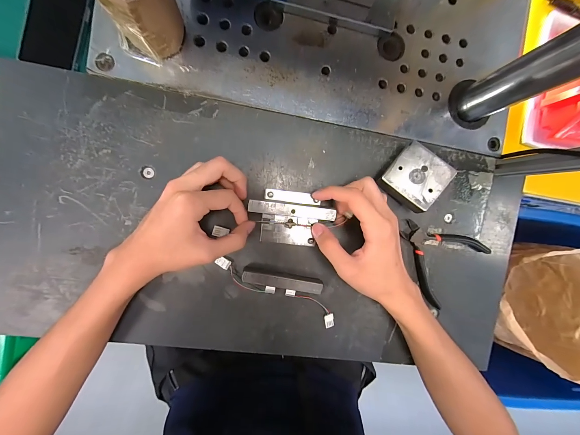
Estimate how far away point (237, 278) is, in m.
0.294
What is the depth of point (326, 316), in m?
0.307
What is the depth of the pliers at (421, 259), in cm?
32.7
